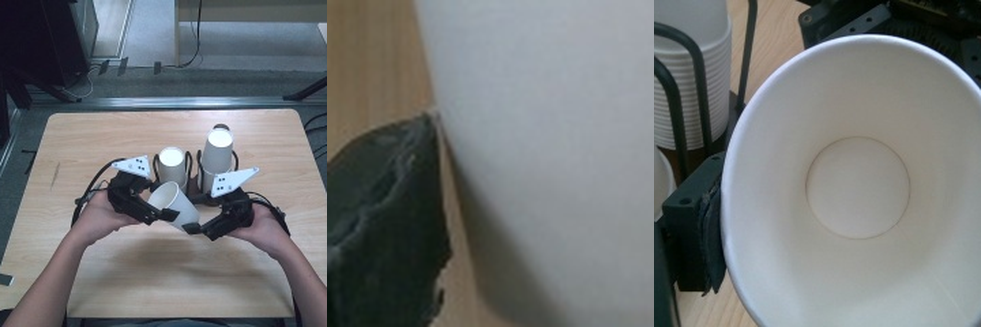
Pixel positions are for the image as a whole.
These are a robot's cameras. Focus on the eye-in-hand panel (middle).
<question>Determine whether the white paper cup @ (632, 27) is positioned farther from the camera than point (535, 270).
a: No b: Yes</question>
<answer>a</answer>
<question>What depth does the camera see point (551, 160) at?
a: 9.8 centimeters b: 15.9 centimeters</question>
<answer>a</answer>
<question>camera to point (403, 153) distance pls
a: 18.5 centimeters b: 9.1 centimeters</question>
<answer>b</answer>
<question>Estimate, in the real 3D scene, the distance from point (357, 163) to the white paper cup @ (632, 27).
a: 3.7 centimeters b: 5.7 centimeters</question>
<answer>a</answer>
<question>how far away is point (419, 153) from the camera in this shot
a: 9.3 centimeters b: 13.1 centimeters c: 18.5 centimeters</question>
<answer>a</answer>
<question>What distance separates point (357, 163) from the camera?
a: 9.0 centimeters b: 14.0 centimeters c: 5.7 centimeters</question>
<answer>a</answer>
<question>In this picture, how far from the camera is point (629, 215)?
a: 9.7 centimeters b: 21.1 centimeters c: 45.9 centimeters</question>
<answer>a</answer>
<question>What's the distance to point (406, 160) from the camera position?
a: 15.3 centimeters b: 9.0 centimeters</question>
<answer>b</answer>
